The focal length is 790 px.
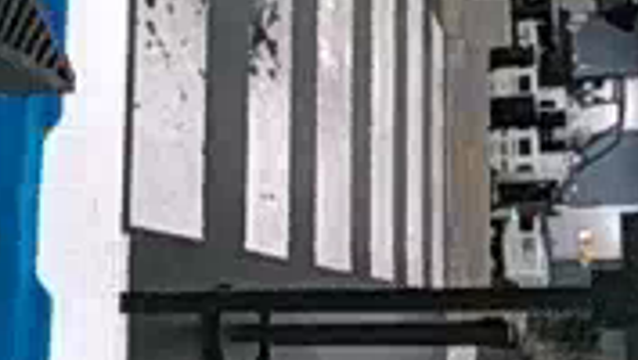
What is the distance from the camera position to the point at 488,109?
338.10 inches

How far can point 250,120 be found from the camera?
2.776 meters

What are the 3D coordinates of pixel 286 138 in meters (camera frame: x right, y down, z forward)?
(-0.126, -0.157, 3.112)

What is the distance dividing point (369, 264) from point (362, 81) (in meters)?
0.987

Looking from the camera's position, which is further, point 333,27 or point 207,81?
point 333,27

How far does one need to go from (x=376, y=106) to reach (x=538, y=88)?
243.18 inches

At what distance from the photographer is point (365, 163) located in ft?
13.881

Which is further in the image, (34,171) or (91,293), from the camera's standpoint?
(91,293)

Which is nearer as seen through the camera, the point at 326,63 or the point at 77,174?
the point at 77,174

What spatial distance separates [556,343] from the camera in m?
13.646

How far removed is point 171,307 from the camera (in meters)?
1.716

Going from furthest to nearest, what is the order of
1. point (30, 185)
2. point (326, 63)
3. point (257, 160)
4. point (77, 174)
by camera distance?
point (326, 63) → point (257, 160) → point (77, 174) → point (30, 185)

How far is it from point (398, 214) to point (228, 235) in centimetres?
254.1

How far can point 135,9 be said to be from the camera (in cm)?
208.3

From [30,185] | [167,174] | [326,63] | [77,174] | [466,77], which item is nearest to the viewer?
[30,185]

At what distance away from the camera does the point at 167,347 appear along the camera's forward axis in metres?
2.124

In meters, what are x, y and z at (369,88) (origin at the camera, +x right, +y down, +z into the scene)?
(0.280, -0.500, 4.405)

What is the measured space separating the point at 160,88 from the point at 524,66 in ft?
26.128

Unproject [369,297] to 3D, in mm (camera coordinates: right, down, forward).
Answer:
(103, 241, 1586)

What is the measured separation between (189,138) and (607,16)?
542.0 cm

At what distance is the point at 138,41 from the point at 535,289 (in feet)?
4.002

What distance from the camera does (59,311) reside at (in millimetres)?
508

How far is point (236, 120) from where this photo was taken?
8.737 feet
